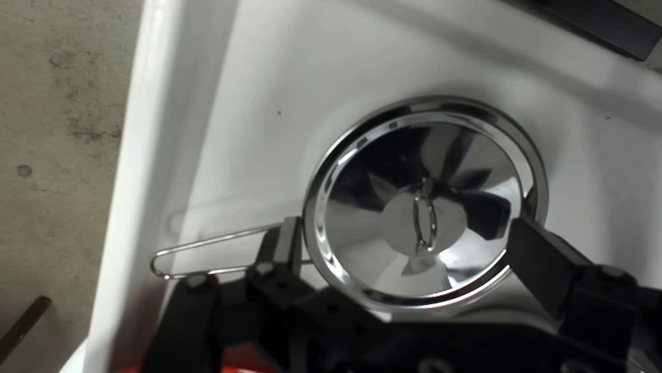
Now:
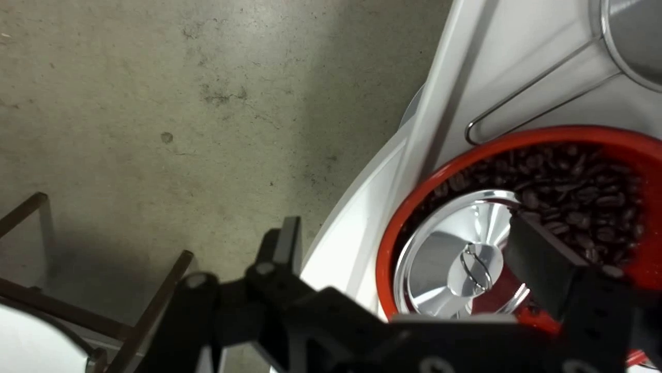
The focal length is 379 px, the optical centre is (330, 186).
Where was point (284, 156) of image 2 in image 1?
hidden
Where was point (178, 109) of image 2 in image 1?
[39, 141]
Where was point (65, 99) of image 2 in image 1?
out of view
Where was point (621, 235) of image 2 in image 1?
out of view
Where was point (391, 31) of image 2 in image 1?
hidden
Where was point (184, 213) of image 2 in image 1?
[42, 254]
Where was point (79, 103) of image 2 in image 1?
out of view
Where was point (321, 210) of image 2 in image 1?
hidden
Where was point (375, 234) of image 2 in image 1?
out of view
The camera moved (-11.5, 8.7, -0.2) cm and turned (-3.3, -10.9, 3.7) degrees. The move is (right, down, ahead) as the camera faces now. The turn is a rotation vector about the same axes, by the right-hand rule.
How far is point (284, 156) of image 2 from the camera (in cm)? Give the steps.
Match in image 1: hidden, so can't triangulate
Depth by eye ≈ 107.0 cm
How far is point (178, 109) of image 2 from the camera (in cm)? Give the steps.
Match in image 1: (39, 141)
Lens distortion: small
Without the rotation = (39, 141) rotated by (3.3, 10.9, -3.7) degrees = (136, 140)
Disparity in x = 136 - 178 = -42 px
Pixels from centre = 136 - 330 = -194 px
Depth = (focal length * move right - pixels from centre * move ahead) / disparity = (379 * (-11.5) - (-194) * (-0.2)) / (-42) = (-4358.5 - 38.8) / (-42) = -4397.3 / (-42) = 104.7 cm
